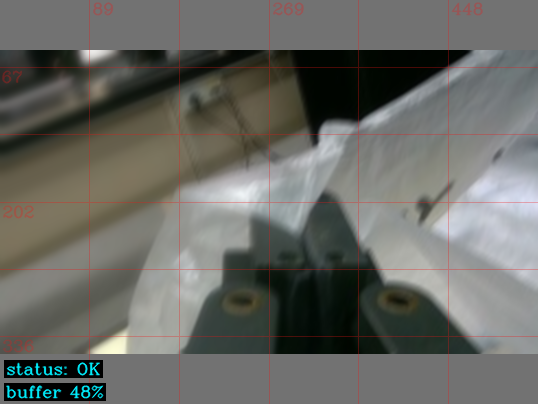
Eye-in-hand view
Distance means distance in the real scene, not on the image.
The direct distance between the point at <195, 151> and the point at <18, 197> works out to 0.63m.
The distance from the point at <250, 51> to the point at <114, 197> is 0.71m.
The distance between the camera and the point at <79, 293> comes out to 2.02m.
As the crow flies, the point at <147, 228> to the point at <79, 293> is 0.53m.
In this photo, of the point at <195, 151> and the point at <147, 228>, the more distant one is the point at <147, 228>.
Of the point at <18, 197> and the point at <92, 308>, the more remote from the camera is the point at <92, 308>.
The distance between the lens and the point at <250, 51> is 1.61m.
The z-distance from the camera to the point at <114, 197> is 1.69m.
